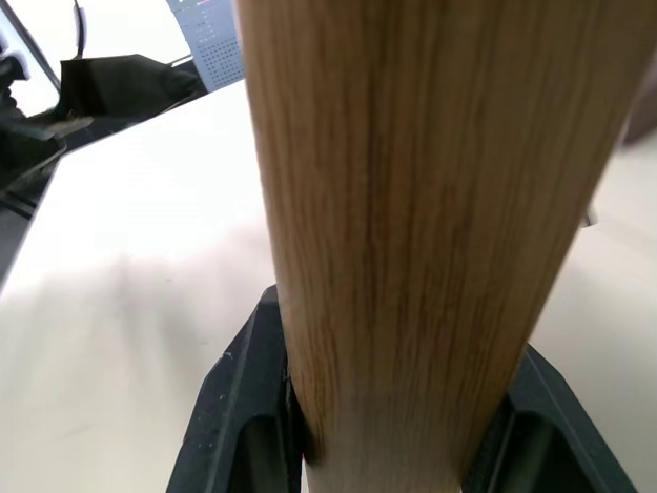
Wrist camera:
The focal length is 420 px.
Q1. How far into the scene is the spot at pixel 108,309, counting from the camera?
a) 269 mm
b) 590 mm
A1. a

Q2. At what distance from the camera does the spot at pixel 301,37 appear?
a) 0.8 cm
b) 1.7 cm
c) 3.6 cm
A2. c

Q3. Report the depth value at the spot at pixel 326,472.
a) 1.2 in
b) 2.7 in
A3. b

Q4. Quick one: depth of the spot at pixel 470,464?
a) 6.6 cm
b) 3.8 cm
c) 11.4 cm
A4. a

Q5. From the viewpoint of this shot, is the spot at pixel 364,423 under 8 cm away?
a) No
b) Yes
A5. b

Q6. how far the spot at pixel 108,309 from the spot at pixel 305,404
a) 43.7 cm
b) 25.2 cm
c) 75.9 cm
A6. b

